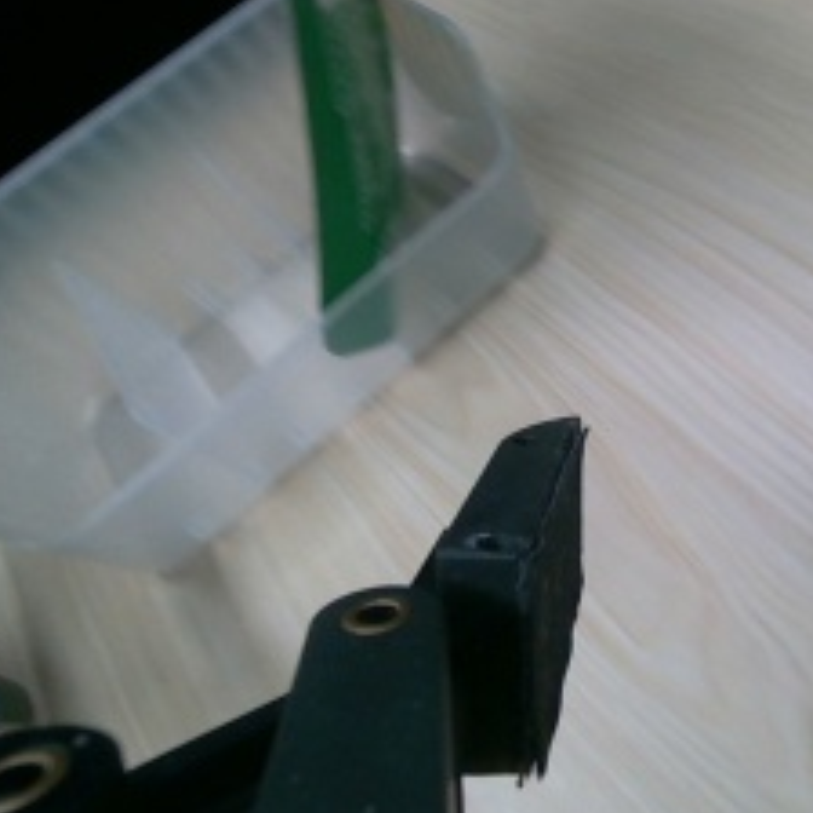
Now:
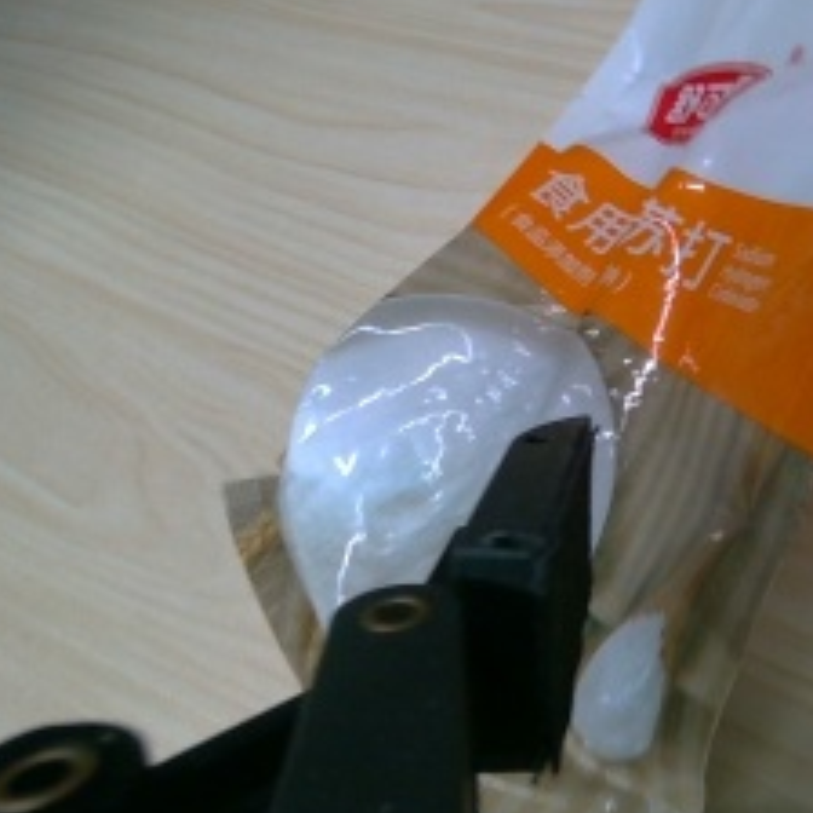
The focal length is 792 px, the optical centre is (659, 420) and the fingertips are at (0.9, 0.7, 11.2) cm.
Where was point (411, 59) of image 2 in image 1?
out of view
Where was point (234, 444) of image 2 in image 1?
[810, 649]
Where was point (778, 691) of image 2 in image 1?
out of view
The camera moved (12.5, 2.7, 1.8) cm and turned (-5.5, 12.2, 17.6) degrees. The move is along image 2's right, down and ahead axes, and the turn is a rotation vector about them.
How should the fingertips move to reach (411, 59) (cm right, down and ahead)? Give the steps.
Same point in image 1: out of view, so can't triangulate
Depth ≈ 24.6 cm
Right of the camera = (x − centre x) × depth ÷ focal length = (411 − 659) × 24.6 ÷ 792 = -7.7 cm
Down from the camera = (y − centre y) × depth ÷ focal length = (59 − 420) × 24.6 ÷ 792 = -11.2 cm
From the fingertips = (right, down, depth) − fingertips = (-7.7, -11.2, 24.6) − (0.9, 0.7, 11.2) = (-8.6, -11.9, 13.4) cm
Between the fingers? no
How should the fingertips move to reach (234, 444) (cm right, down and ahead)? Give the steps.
Same point in image 1: (810, 649)
Lens distortion: small
Corrected for the turn = (810, 649) rotated by (5.5, -12.2, -17.6) degrees = (688, 537)
Parallax in x = 688 − 234 = 454 px
Pixels from centre = 688 − 659 = 29 px
Depth = (focal length × move right − pixels from centre × move ahead) ÷ parallax = (792 × 12.5 − 29 × 1.8) ÷ 454 = (9900 − 52.2) ÷ 454 = 9847.8 ÷ 454 = 21.7 cm
Right of the camera ≈ -11.8 cm
Down from the camera ≈ 0.7 cm
From the fingertips = (right, down, depth) − fingertips = (-11.8, 0.7, 21.7) − (0.9, 0.7, 11.2) = (-12.7, 0.0, 10.5) cm
Between the fingers? no
